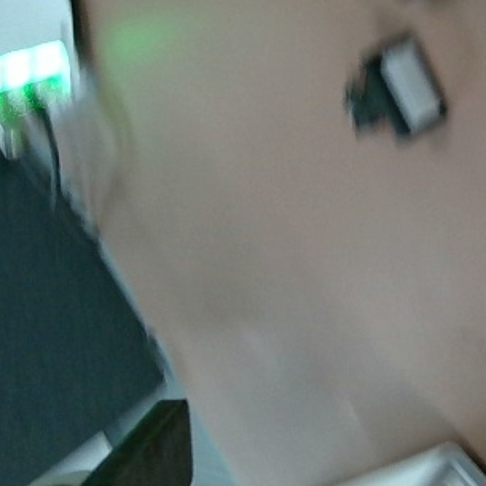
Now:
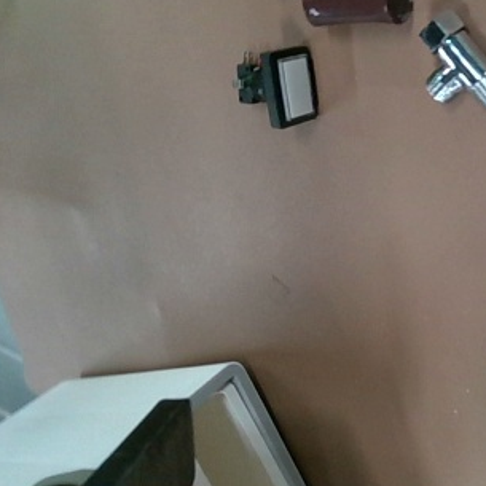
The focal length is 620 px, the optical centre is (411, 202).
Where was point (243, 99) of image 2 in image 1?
[359, 132]
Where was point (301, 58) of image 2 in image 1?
[407, 49]
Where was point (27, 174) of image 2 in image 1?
[195, 304]
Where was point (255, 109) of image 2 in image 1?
[376, 139]
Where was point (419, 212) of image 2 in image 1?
out of view
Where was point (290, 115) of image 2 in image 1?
[415, 125]
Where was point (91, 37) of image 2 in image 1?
[203, 138]
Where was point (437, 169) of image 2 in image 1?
out of view
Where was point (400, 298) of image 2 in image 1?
out of view
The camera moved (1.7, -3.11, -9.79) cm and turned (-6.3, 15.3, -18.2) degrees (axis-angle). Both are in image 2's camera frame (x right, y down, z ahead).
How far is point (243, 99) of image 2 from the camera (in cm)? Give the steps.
In image 1: (359, 132)
Lens distortion: small
With the camera's turn undone = (359, 132) rotated by (6.3, -15.3, 18.2) degrees = (223, 15)
Disparity in y = 15 - 99 = -84 px
Pixels from centre = 15 - 202 = -187 px
Depth = (focal length * move down - pixels from centre * move ahead) / disparity = (620 * (-3.11) - (-187) * (-9.79)) / (-84) = (-1928.2 - 1830.73) / (-84) = -3758.93 / (-84) = 44.7 cm
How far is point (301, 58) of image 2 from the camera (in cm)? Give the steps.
In image 1: (407, 49)
Lens distortion: small
With the camera's turn undone = (407, 49) rotated by (6.3, -15.3, 18.2) degrees = (300, -51)
Disparity in y = -51 - 58 = -109 px
Pixels from centre = -51 - 202 = -253 px
Depth = (focal length * move down - pixels from centre * move ahead) / disparity = (620 * (-3.11) - (-253) * (-9.79)) / (-109) = (-1928.2 - 2476.87) / (-109) = -4405.07 / (-109) = 40.4 cm
